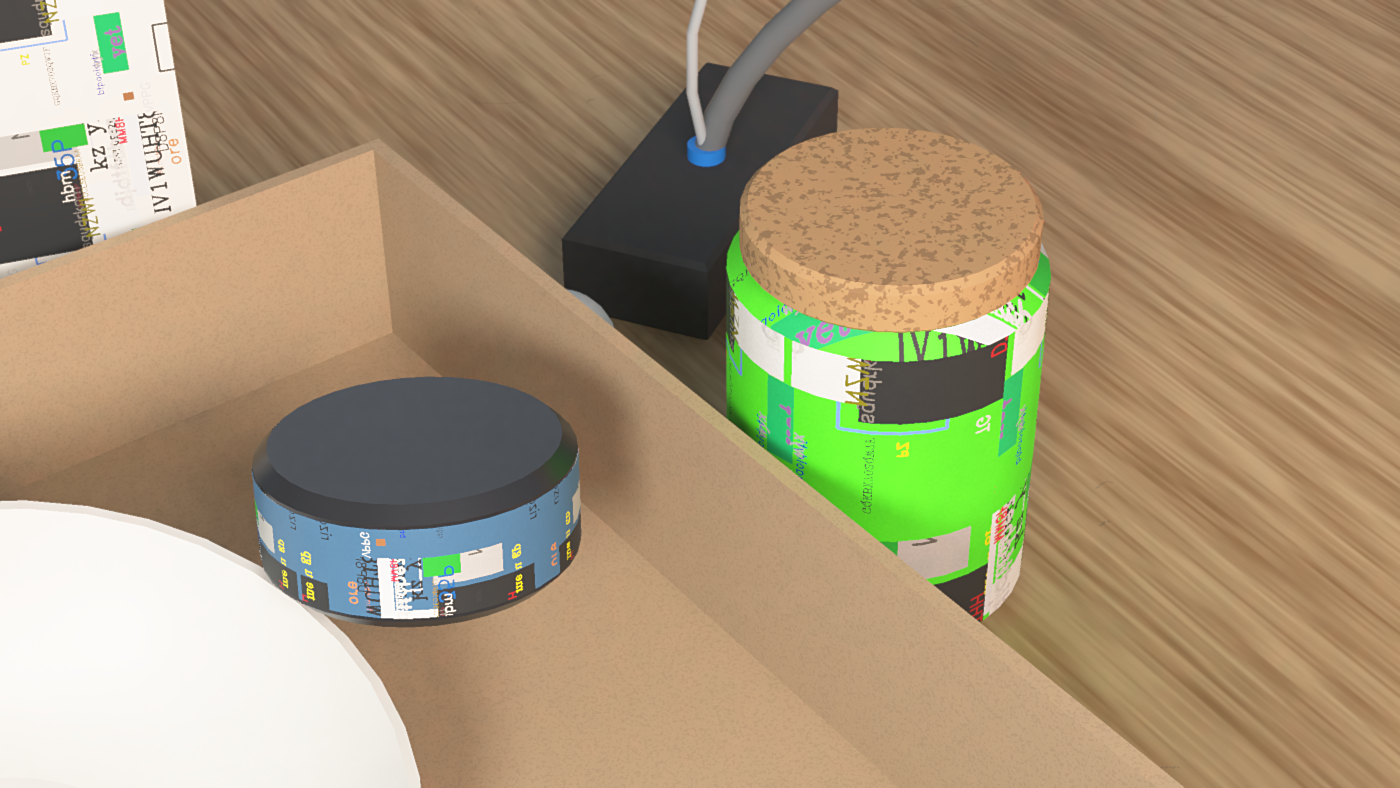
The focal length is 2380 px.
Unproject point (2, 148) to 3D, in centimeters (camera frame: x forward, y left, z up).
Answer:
(70.3, 20.6, 7.3)

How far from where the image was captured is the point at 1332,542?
2.358 ft

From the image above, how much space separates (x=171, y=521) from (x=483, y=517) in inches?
6.81

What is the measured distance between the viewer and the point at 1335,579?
0.705 metres

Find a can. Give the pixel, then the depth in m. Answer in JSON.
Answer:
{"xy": [417, 501], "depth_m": 0.588}

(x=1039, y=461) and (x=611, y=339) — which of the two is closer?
(x=611, y=339)

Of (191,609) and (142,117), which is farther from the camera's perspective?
(142,117)

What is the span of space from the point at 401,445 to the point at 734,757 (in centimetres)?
12.5

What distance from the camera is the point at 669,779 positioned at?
2.098ft

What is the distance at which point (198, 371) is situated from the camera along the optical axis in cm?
75.9

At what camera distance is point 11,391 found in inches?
28.28

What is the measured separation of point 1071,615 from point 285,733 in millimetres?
230

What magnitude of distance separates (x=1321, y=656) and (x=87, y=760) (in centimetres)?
34.4

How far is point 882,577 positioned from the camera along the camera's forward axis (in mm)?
602

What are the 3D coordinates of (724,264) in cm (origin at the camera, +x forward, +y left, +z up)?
(79.7, -0.8, 4.3)

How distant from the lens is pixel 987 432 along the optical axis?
2.092 ft

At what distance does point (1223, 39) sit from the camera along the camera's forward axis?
3.161 ft

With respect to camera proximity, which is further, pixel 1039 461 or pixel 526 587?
pixel 1039 461
